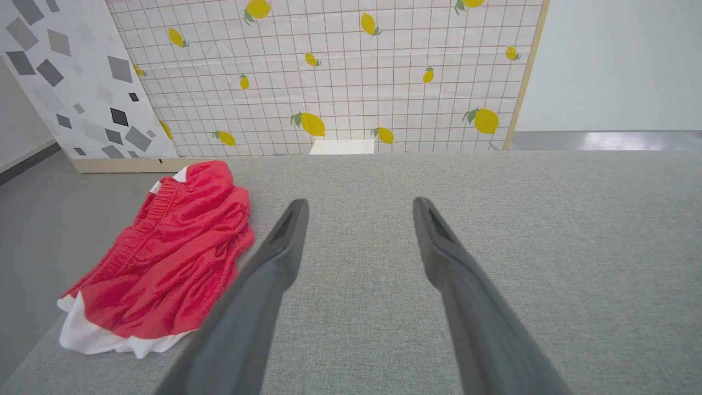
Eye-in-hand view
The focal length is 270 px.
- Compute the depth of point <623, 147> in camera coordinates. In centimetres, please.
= 101.8
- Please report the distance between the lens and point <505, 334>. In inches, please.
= 2.4
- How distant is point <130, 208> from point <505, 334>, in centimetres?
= 124.7
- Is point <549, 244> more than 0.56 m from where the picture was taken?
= No.
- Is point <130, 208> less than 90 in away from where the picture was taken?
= Yes.
